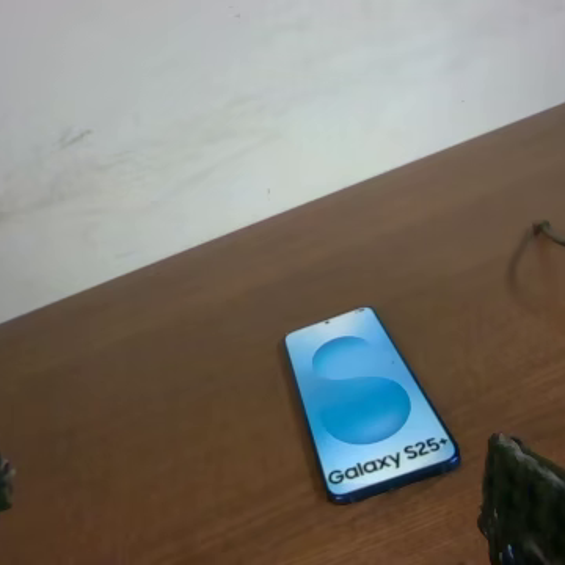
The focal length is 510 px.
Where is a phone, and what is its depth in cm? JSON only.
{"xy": [385, 446], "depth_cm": 29.0}
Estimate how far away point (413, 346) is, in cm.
36.2
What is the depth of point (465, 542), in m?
0.238
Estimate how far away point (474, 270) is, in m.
0.415
